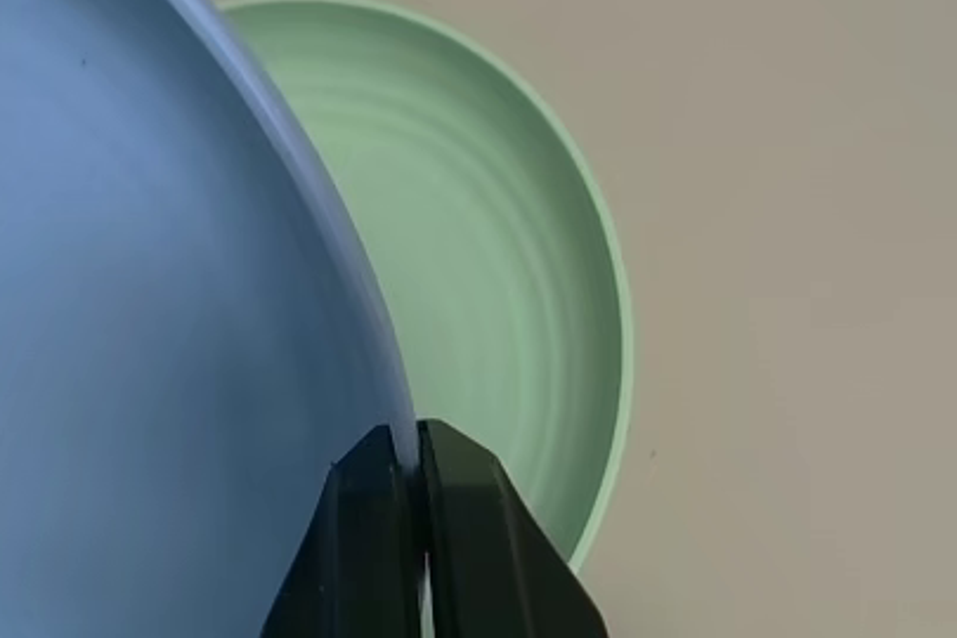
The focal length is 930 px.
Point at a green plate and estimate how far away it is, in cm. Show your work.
Location: (469, 192)
Opposite edges: (365, 0), (604, 504)
Size in the image = √((604 − 365)² + (504 − 0)²) = 558 px
True size ≈ 13.5 cm
Depth = focal length × true size ÷ size in the image = 930 × 13.5 ÷ 558 = 22.5 cm
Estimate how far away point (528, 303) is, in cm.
22.0
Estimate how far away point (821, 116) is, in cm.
21.1
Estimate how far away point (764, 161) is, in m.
0.21
